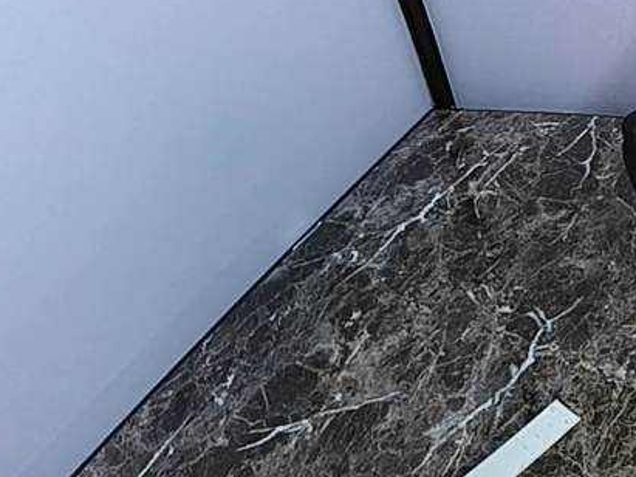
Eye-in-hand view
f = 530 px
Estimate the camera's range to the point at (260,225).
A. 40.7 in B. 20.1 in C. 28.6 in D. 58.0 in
C
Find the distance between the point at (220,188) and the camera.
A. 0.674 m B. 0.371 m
A
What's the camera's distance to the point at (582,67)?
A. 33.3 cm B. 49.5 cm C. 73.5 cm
C
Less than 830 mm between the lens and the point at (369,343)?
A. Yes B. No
A
